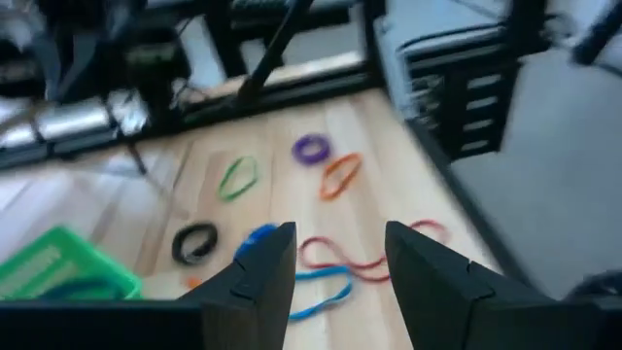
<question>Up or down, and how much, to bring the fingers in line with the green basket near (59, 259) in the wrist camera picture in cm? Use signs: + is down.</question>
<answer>12.2</answer>
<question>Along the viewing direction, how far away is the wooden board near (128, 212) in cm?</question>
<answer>40.9</answer>
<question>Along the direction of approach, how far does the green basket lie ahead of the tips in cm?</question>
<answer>16.0</answer>
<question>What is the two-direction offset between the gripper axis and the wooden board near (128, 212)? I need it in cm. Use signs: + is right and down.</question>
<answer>[-25.3, 12.7]</answer>
